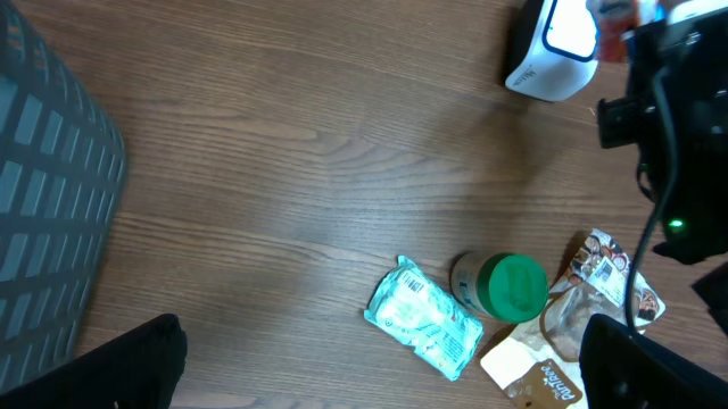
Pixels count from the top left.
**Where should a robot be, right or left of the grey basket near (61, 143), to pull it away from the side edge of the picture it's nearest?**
right

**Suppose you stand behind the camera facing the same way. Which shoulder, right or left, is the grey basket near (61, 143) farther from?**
right

